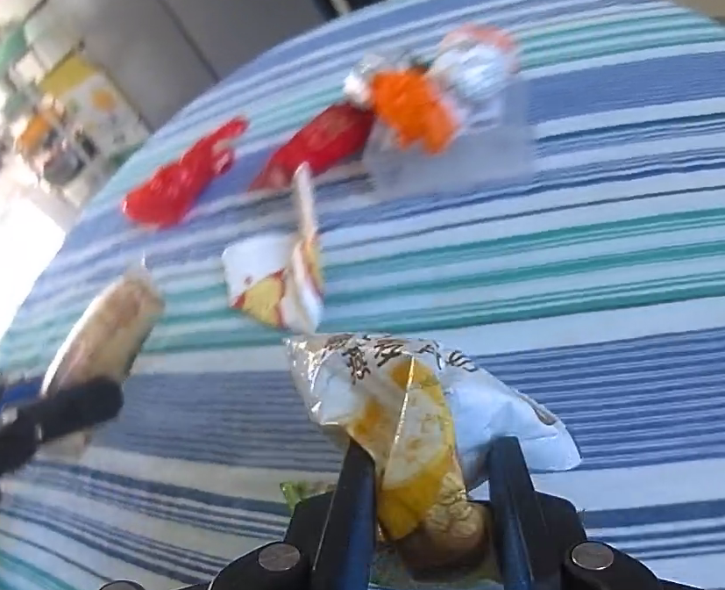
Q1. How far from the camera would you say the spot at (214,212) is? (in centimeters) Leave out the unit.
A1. 39.7

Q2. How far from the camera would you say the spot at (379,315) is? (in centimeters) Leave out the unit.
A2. 25.8

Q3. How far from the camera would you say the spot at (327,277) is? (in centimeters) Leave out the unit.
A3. 29.2

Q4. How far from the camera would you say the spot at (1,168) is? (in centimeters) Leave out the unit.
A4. 395.4

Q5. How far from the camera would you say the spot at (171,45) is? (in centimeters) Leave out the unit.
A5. 131.4

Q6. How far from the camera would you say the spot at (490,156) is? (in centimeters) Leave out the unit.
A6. 26.5

